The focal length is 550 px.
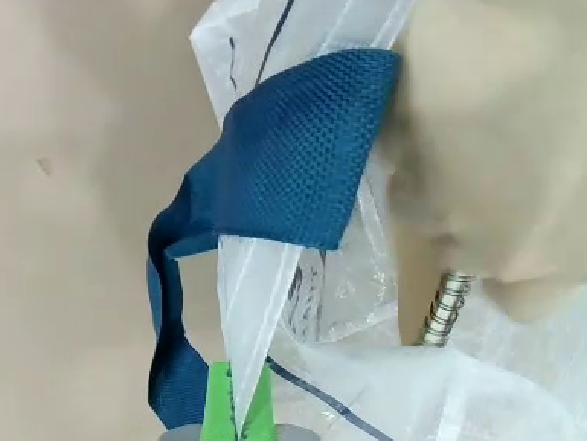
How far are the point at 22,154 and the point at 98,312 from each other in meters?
0.118

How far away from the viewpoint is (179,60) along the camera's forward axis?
1.130 feet

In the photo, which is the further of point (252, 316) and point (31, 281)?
point (31, 281)

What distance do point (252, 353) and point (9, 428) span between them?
0.325m

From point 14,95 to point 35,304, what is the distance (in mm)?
142

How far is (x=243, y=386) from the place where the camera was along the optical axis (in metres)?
0.120

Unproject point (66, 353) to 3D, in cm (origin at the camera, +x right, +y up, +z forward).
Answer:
(-15.6, -9.2, 35.3)

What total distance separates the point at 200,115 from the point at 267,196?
0.251 metres

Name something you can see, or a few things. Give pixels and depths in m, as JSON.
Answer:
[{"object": "navy strap", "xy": [285, 164], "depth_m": 0.116}]

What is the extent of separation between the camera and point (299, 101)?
0.116 metres

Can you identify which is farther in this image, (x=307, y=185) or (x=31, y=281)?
(x=31, y=281)

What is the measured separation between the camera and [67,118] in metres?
0.333

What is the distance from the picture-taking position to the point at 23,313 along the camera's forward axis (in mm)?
342

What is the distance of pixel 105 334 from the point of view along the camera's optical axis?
0.359m

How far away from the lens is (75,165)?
0.339m

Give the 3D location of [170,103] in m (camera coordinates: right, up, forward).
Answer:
(-0.079, 0.077, 0.348)

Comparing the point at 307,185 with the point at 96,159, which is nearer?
the point at 307,185

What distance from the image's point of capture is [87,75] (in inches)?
13.09
